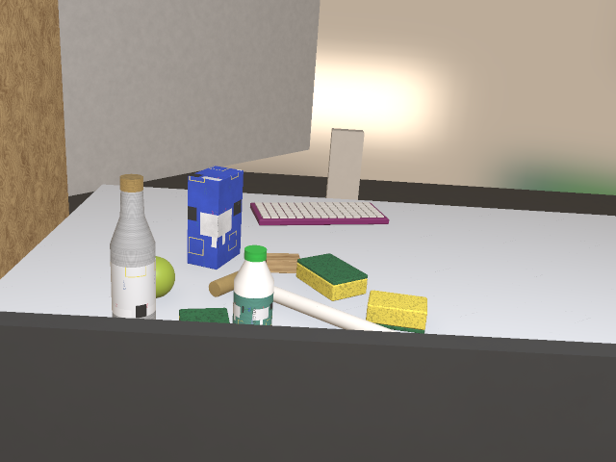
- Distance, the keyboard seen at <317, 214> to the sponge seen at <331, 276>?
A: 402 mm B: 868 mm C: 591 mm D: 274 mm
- A
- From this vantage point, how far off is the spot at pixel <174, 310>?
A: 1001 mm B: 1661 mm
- A
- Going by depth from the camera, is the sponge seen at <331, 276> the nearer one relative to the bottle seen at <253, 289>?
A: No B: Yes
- A
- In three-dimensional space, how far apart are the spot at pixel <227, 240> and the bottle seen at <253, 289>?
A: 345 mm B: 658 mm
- A
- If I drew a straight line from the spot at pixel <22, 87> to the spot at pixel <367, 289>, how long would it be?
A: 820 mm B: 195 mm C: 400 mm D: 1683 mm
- A
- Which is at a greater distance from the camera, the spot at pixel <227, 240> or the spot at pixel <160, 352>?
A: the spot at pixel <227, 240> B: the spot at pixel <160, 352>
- A
